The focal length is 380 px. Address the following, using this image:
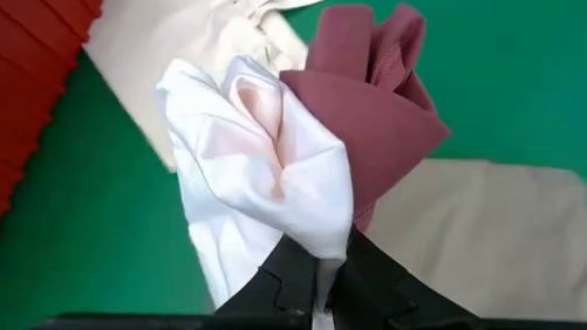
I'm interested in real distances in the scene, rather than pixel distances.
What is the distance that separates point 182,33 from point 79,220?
217 millimetres

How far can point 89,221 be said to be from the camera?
35.5 cm

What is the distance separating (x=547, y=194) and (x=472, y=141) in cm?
8.2

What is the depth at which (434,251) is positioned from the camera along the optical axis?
11.38 inches

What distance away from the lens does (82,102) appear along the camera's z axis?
0.386m

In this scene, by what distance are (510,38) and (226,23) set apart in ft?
0.913

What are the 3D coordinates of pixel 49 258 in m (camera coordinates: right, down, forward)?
(-0.235, 0.090, 0.349)

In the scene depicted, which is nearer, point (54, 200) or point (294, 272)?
point (294, 272)

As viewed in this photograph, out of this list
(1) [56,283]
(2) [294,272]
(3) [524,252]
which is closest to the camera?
(2) [294,272]

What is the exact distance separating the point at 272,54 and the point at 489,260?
258mm

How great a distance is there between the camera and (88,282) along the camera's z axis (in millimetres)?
341

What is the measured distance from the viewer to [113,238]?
0.350 meters

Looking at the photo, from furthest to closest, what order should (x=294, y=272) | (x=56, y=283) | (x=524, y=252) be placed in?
(x=56, y=283)
(x=524, y=252)
(x=294, y=272)

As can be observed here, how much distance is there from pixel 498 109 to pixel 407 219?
149 mm

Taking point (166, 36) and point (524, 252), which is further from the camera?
point (166, 36)

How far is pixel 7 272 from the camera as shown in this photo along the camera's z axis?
347mm

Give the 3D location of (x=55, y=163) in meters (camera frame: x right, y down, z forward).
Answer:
(-0.242, -0.002, 0.371)

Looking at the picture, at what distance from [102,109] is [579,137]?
0.454 m

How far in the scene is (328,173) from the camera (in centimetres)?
8.9

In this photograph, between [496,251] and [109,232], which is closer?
[496,251]

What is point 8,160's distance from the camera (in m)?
0.342

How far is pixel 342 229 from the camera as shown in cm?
8.6

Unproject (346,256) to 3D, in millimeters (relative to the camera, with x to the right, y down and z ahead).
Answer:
(11, 20, 82)
